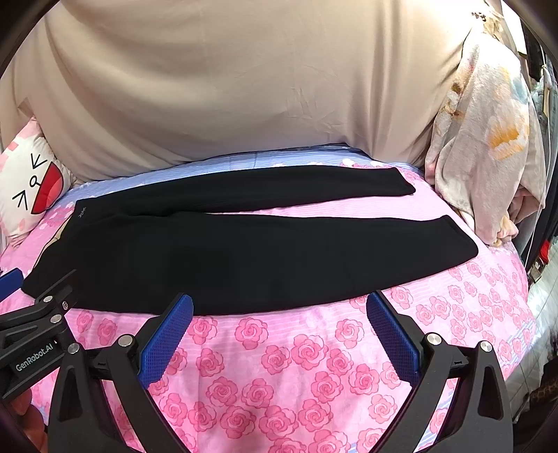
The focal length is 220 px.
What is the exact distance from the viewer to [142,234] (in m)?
0.318

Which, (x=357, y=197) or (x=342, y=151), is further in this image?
(x=342, y=151)

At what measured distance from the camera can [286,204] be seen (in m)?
0.390

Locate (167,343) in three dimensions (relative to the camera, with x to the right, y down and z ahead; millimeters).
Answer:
(-49, 49, 77)

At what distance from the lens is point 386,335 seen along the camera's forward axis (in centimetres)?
8.4

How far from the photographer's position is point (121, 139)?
0.431 meters

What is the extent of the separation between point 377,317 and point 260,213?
0.977 ft

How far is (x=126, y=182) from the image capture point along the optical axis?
1.705 feet

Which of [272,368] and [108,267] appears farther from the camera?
[108,267]

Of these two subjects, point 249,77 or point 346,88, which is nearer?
point 249,77

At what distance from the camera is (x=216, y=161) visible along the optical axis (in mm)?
563

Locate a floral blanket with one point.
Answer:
(488, 146)

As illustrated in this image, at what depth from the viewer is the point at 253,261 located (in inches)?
11.33

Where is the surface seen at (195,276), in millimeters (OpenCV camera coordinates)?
(-110, 57, 266)

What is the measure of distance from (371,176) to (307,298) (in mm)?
374

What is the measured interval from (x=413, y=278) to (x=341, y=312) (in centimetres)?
12.8

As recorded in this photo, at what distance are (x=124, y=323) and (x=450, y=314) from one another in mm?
446

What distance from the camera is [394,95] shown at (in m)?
0.429
